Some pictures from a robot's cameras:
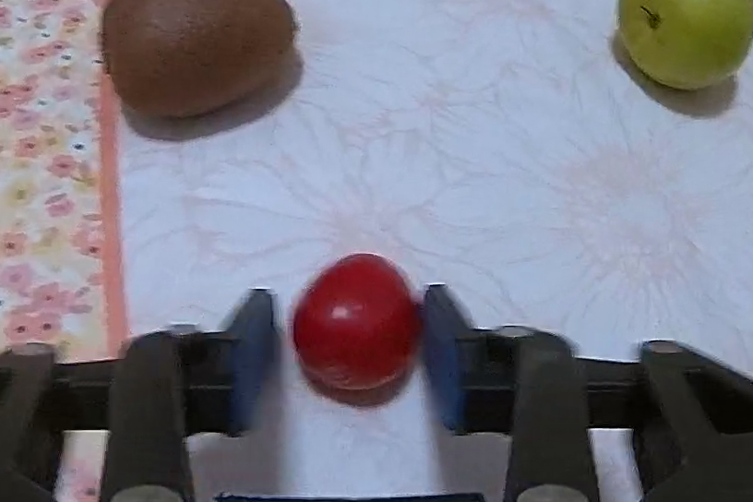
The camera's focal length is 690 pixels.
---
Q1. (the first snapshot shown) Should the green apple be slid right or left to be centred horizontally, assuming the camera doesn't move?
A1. left

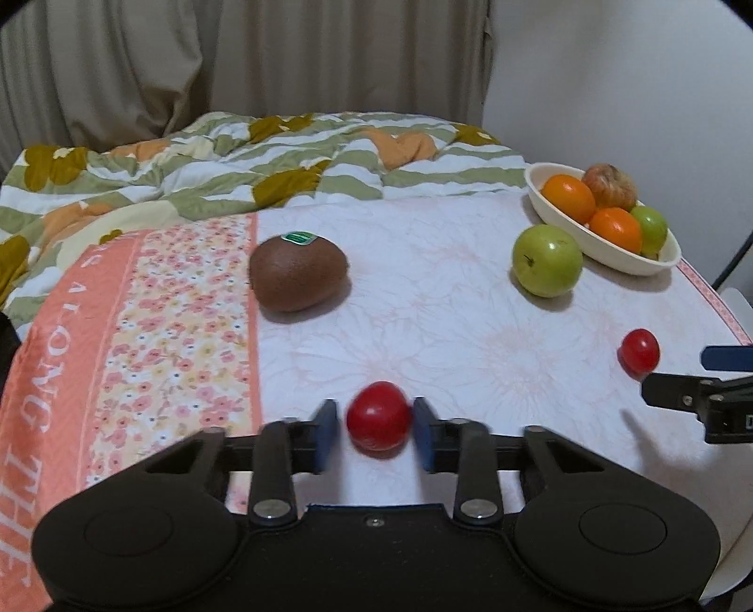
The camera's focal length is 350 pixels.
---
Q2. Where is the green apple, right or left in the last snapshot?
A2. right

